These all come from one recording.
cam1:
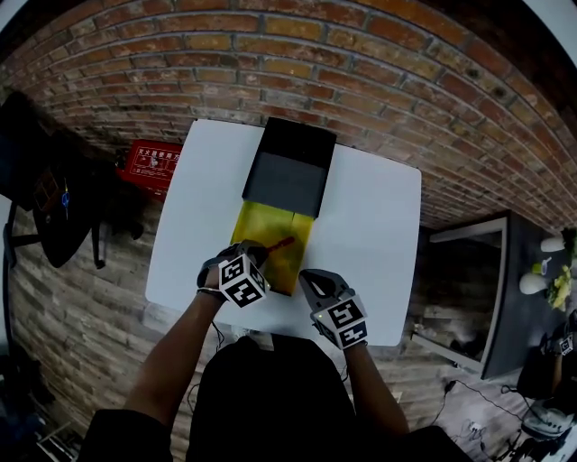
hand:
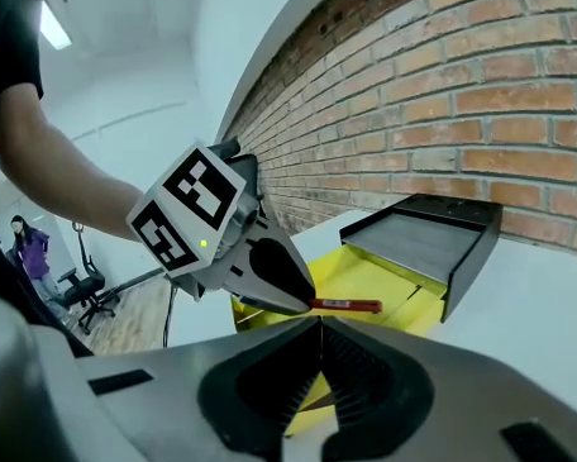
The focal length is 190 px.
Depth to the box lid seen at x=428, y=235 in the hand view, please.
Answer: The box lid seen at x=428, y=235 in the hand view sits about 0.247 m away.
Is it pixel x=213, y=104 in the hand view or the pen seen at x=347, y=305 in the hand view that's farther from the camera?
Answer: Pixel x=213, y=104 in the hand view, I'd say.
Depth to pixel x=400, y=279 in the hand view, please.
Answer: Roughly 0.259 m from the viewpoint.
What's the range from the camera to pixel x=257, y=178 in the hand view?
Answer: That's 1.484 m.
